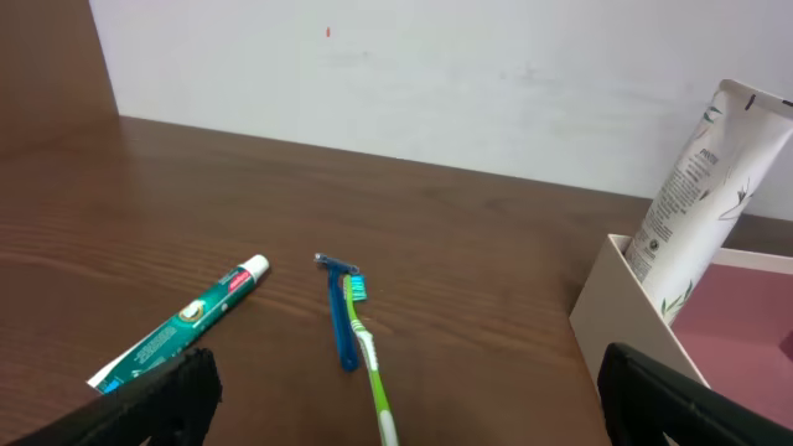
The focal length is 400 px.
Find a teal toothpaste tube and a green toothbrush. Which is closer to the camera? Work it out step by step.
Teal toothpaste tube: pixel (164, 345), depth ≈ 27.5 cm
Green toothbrush: pixel (353, 280), depth ≈ 35.9 cm
Comparison: 27.5 < 35.9
Closer to the camera: teal toothpaste tube
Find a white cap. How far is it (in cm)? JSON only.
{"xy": [257, 265], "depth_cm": 34.6}
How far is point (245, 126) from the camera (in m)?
0.64
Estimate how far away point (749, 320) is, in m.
0.34
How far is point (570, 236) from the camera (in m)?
0.48
